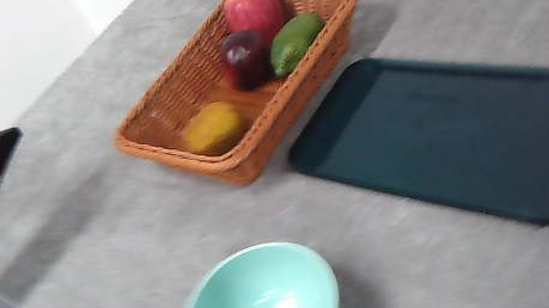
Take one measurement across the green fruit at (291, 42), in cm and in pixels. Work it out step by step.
Real size ~ 7.3 cm
Edges: (274, 68), (311, 13)
Apparent size = sqrt((311 - 274)**2 + (68 - 13)**2) = 66 px
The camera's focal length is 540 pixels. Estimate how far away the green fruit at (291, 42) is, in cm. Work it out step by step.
Depth = focal length * real size / apparent size = 540 * 7.3 / 66 = 59.7 cm
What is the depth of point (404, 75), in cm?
56.4
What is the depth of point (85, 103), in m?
0.802
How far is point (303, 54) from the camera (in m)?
0.582
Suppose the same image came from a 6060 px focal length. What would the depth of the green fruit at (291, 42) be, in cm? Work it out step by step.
Depth = focal length * real size / apparent size = 6060 * 7.3 / 66 = 670.3 cm
